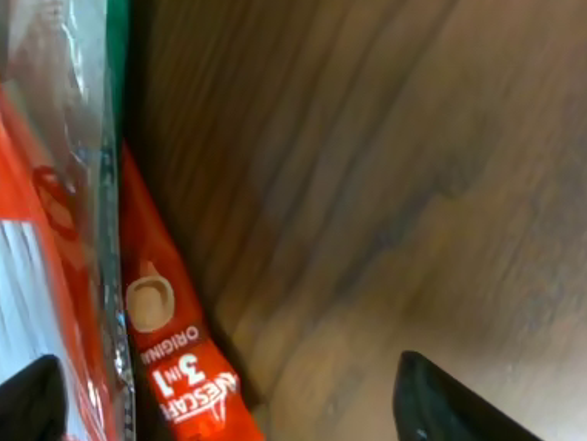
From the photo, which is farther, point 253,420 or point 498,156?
point 253,420

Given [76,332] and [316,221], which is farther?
[316,221]

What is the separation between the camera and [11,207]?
0.117 meters

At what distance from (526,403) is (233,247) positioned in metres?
0.084

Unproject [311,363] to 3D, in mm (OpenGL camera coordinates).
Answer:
(5, -40, -144)

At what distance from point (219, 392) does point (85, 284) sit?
0.170 ft

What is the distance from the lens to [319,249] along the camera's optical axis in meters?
0.141

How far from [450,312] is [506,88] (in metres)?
0.055

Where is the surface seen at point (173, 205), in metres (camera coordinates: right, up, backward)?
(-0.039, 0.005, -0.158)

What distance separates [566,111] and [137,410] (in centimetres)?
15.3

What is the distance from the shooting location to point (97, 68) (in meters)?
0.139

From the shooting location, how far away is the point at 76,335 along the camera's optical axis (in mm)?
120

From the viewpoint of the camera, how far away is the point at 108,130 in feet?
0.464

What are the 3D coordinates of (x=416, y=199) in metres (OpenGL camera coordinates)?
(0.030, 0.005, -0.131)

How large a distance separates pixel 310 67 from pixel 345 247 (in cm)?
5.0

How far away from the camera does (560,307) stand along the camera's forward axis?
0.400 feet

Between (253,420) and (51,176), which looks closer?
(51,176)

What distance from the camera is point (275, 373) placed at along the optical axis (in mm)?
149

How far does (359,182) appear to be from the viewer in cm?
13.6

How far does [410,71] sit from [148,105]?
0.082m

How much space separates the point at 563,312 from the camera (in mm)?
122
